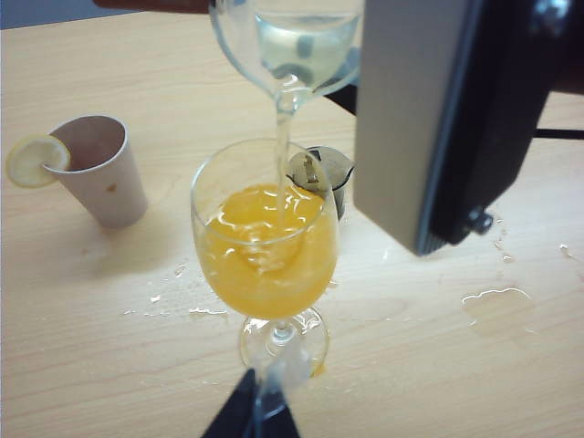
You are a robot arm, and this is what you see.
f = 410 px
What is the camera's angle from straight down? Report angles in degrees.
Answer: 36
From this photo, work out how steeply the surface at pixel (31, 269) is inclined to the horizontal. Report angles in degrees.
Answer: 0
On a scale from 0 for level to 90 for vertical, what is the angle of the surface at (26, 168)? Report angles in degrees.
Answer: 83
